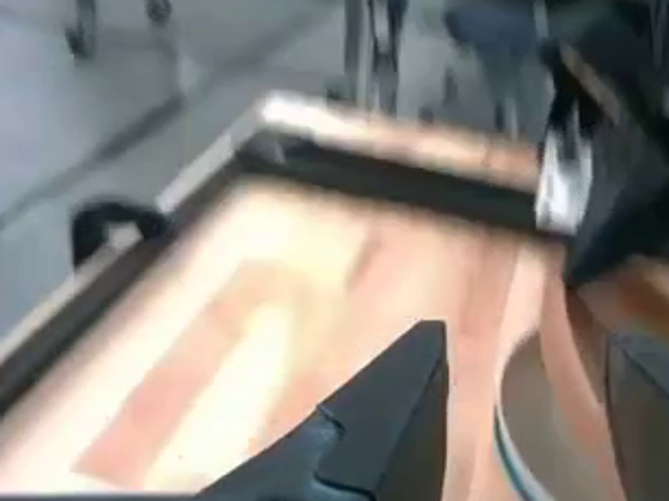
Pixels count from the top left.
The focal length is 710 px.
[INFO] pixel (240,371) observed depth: 0.48m
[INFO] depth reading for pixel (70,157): 2.41m
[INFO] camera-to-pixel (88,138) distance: 2.52m
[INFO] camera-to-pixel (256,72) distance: 3.09m
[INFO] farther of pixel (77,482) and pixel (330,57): pixel (330,57)
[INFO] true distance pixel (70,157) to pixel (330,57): 1.37m
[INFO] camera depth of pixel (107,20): 3.43m
